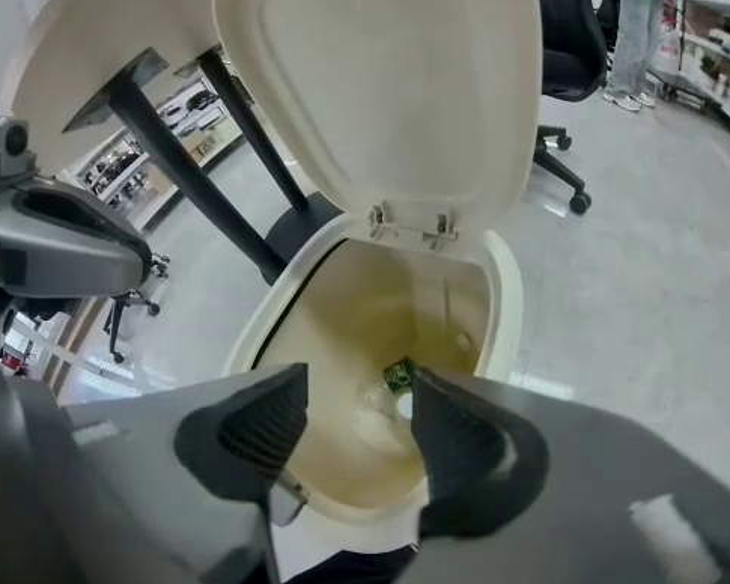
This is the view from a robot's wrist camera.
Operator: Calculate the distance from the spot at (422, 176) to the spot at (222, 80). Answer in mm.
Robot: 795 mm or so.
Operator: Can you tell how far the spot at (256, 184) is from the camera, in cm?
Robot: Roughly 139.2 cm from the viewpoint.
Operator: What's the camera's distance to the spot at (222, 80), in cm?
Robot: That's 45.0 cm.
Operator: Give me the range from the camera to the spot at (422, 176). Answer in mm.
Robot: Looks like 157 mm.
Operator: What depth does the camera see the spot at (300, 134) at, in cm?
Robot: It's about 15.4 cm away.
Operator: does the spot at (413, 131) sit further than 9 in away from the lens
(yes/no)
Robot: no
